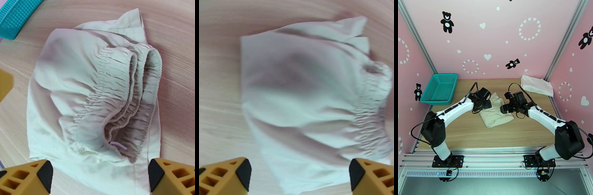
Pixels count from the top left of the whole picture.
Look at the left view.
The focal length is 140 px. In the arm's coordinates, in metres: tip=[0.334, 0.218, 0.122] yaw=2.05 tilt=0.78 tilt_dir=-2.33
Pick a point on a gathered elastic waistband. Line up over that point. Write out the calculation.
Gathered elastic waistband: pixel (126, 96)
Where the gripper would land: (115, 157)
Error right in the picture: about 0.011 m
Error up in the picture: about 0.070 m
Picture right, in the arm's axes = (cos(yaw), sin(yaw)) = (cos(2.05), sin(2.05)) = (-0.461, 0.887)
Picture up, in the arm's axes = (-sin(yaw), cos(yaw)) = (-0.887, -0.461)
Move = error right * picture right + error up * picture up = 0.011 * (-0.461, 0.887) + 0.070 * (-0.887, -0.461) = (-0.067, -0.023) m
New position = tip + move = (0.334, 0.218) + (-0.067, -0.023) = (0.267, 0.195) m
Distance to move = sqrt((-0.067)^2 + (-0.023)^2) = 0.071 m
Lined up already (within 0.02 m)? 0.071 >= 0.02, so no
